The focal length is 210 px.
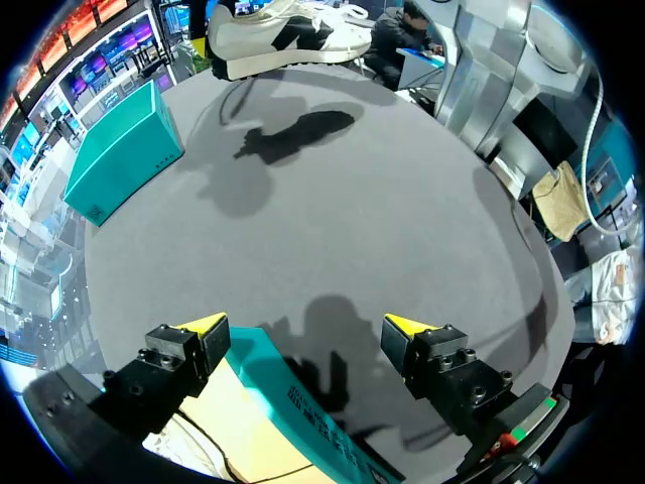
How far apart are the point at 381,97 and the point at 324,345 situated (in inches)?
24.00

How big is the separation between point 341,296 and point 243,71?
0.34 metres

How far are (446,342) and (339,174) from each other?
332 mm

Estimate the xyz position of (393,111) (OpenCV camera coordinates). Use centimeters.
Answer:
(19.9, -33.5, 45.0)

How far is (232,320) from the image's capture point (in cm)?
26.4

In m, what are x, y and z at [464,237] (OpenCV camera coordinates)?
(0.263, -0.007, 0.313)

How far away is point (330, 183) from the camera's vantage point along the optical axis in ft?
1.16

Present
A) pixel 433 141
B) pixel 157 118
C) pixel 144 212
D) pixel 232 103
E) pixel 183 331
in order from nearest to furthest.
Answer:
pixel 183 331 → pixel 157 118 → pixel 144 212 → pixel 433 141 → pixel 232 103

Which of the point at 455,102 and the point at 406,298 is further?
the point at 455,102

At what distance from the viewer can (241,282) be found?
0.936ft

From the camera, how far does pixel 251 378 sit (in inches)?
4.84

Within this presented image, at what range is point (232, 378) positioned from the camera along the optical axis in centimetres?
22.8

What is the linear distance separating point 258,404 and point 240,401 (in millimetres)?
161

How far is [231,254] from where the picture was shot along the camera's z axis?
30.2 cm

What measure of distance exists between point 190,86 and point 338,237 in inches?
33.21

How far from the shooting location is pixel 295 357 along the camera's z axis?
0.809 feet

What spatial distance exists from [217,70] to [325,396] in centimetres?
47.1

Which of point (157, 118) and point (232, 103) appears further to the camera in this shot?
point (232, 103)

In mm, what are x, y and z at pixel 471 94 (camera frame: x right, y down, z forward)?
(544, -516, 458)

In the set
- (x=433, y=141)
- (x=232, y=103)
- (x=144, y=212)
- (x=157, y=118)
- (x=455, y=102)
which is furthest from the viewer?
(x=455, y=102)

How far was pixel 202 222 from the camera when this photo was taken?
0.32 m

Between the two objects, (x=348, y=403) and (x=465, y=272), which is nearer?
(x=348, y=403)

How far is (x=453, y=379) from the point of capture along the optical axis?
0.162 ft
